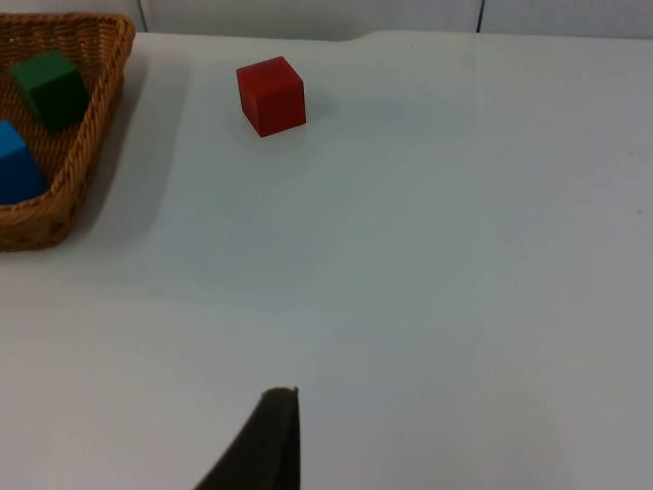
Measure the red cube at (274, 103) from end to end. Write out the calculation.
Actual size ≈ 6.7 cm
Edges: (262, 61), (282, 130)
Size in pixels = sqrt((282 - 262)^2 + (130 - 61)^2) = 72 px
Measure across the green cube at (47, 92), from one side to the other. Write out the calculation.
Actual size ≈ 5.4 cm
Edges: (26, 103), (80, 76)
Size in pixels = sqrt((80 - 26)^2 + (103 - 76)^2) = 60 px
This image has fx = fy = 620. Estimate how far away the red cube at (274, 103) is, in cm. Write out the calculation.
Depth = focal length * actual size / size in pixels = 620 * 6.7 / 72 = 57.7 cm
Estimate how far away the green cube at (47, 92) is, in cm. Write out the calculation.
Depth = focal length * actual size / size in pixels = 620 * 5.4 / 60 = 55.8 cm
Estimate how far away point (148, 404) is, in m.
0.43
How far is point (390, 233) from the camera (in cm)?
52.3
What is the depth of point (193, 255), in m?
0.51
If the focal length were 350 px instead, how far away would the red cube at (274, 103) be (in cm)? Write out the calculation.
Depth = focal length * actual size / size in pixels = 350 * 6.7 / 72 = 32.6 cm
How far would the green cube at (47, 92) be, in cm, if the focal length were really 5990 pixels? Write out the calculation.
Depth = focal length * actual size / size in pixels = 5990 * 5.4 / 60 = 539.1 cm
